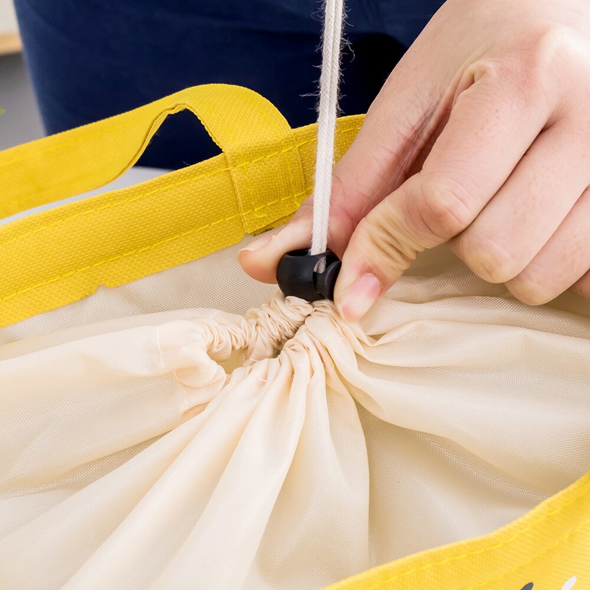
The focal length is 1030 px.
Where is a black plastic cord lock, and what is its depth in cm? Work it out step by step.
Location: (308, 275)
Edge pixels: (277, 274), (337, 275)
Size in pixels = √((337 − 277)² + (275 − 274)²) = 60 px
Actual size ≈ 1.8 cm
Depth = focal length × actual size ÷ size in pixels = 1030 × 1.8 ÷ 60 = 30.9 cm
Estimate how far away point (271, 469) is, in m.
0.29
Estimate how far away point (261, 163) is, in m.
0.34
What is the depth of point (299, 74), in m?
0.44
